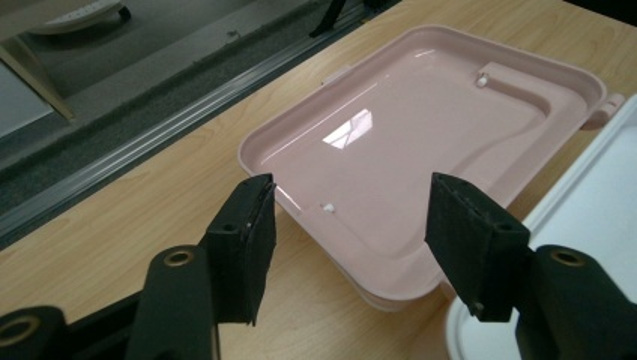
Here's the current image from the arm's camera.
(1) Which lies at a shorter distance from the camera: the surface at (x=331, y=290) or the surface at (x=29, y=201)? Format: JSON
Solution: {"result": "surface at (x=331, y=290)"}
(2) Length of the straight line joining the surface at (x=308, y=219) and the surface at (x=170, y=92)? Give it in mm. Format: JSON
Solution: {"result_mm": 1270}
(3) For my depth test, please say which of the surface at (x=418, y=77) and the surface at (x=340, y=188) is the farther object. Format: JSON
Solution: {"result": "surface at (x=418, y=77)"}
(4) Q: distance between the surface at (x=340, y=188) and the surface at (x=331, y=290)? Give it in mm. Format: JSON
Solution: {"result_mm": 99}
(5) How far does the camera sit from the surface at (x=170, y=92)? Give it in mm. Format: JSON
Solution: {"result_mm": 1267}
